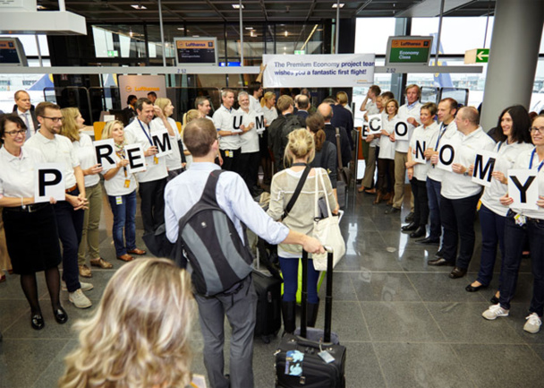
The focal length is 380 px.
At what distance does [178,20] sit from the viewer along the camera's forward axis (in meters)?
11.7

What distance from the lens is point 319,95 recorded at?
39.7 feet

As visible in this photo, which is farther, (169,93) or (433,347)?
(169,93)

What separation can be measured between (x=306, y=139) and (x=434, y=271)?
274cm

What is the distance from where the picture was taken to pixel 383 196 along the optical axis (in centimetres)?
746

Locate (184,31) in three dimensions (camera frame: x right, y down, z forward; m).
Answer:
(-2.82, -5.23, 12.40)

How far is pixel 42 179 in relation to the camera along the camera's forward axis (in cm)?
326

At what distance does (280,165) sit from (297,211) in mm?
2938

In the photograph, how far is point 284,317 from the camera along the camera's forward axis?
130 inches

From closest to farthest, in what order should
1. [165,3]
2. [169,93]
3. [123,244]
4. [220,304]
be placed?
1. [220,304]
2. [123,244]
3. [165,3]
4. [169,93]

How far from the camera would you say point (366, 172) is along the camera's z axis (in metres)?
7.99

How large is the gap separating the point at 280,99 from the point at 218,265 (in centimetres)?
468

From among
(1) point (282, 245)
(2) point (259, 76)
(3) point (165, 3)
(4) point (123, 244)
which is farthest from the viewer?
(3) point (165, 3)

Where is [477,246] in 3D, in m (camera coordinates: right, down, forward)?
(2.90, 0.75, 5.42)

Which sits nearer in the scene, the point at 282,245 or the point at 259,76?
the point at 282,245

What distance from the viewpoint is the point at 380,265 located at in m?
4.81

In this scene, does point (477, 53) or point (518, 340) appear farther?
point (477, 53)

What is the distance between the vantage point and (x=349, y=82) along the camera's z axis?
7.04 metres

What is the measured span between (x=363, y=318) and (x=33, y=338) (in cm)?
303

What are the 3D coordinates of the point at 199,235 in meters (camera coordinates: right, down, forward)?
(-0.39, 0.22, 2.07)

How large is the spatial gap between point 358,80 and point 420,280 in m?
4.01

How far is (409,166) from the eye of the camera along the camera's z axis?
17.6 ft

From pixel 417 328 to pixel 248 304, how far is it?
1986 millimetres
